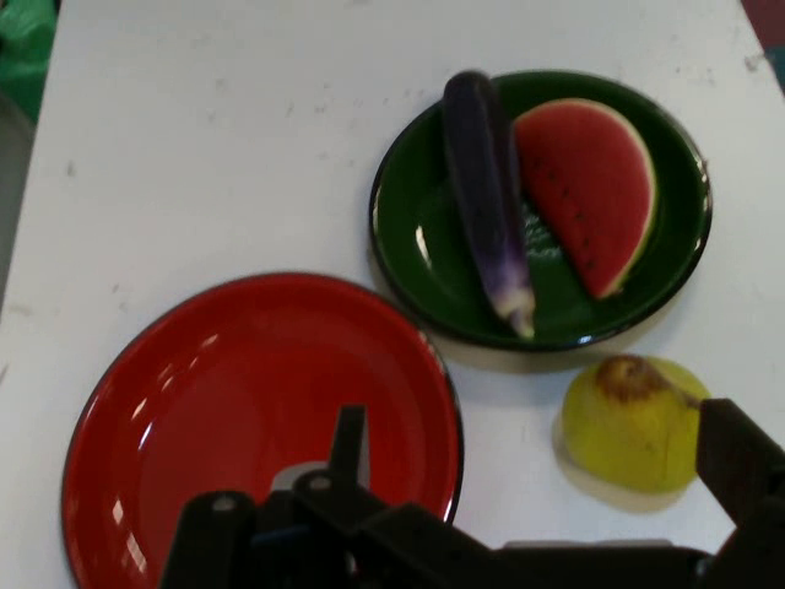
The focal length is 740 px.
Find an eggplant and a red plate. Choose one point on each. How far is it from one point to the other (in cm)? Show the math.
Eggplant: pixel (485, 184), depth: about 49.3 cm
Red plate: pixel (244, 404), depth: about 49.1 cm
Difference across the image: about 21.6 cm
Depth difference = 49.3 - 49.1 = 0.2 cm
Straight-line distance = sqrt(difference across the image^2 + depth difference^2) = sqrt(21.6^2 + 0.2^2) = 21.6 cm
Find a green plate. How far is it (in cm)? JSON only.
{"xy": [422, 233], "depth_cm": 53.1}
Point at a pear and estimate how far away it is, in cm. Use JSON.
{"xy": [632, 422], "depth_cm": 37.1}
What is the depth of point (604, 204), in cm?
48.1
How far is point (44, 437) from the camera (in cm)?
51.2
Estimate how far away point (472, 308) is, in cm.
49.4
